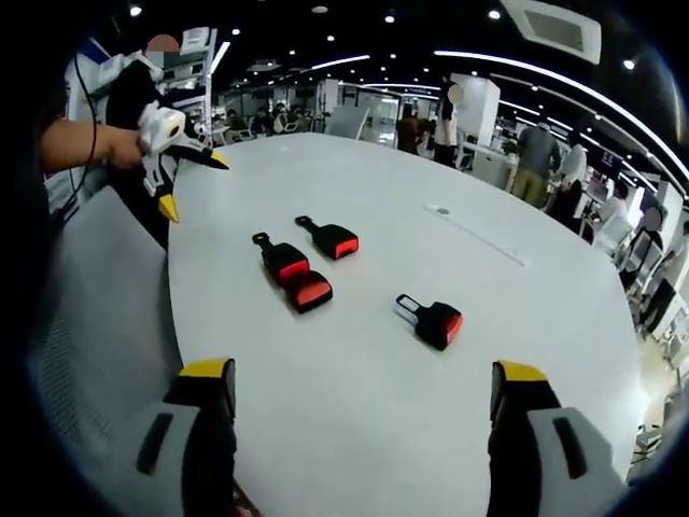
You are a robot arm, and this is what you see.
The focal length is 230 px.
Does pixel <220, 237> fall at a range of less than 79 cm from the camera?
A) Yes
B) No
A
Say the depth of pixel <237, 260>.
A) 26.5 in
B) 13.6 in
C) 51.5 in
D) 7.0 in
B
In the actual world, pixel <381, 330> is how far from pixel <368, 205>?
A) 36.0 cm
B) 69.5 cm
A
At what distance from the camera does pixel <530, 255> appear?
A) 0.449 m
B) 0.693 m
A
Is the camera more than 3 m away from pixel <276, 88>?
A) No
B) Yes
B
